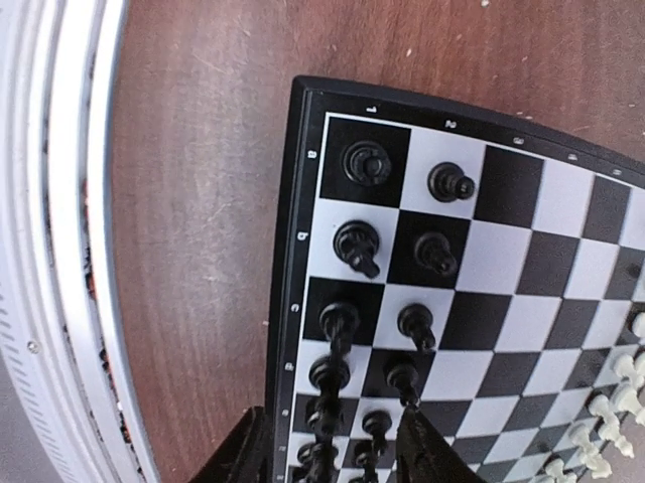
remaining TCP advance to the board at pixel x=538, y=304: 57 millimeters.
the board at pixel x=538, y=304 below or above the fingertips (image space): Above.
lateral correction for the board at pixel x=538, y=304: Right.
